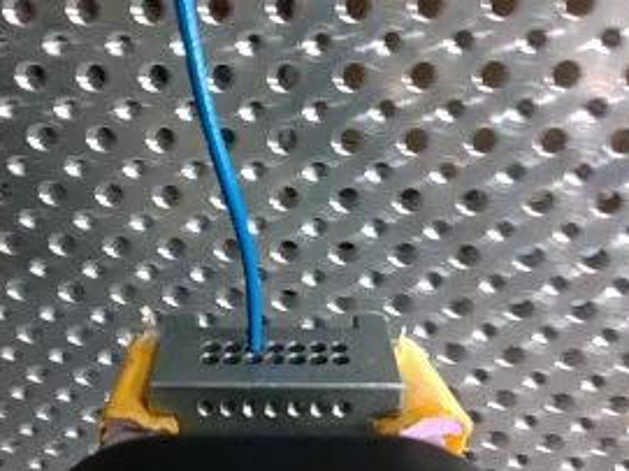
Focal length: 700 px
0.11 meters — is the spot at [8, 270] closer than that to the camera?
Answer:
no
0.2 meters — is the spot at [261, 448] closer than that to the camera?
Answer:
yes
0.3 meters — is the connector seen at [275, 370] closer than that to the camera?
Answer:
yes
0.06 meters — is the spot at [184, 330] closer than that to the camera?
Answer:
no
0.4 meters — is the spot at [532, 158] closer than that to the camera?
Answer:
yes
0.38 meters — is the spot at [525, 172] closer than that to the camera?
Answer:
yes
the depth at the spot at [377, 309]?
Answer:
Close to 0.25 meters.
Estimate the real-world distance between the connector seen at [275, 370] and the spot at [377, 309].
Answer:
~0.13 meters
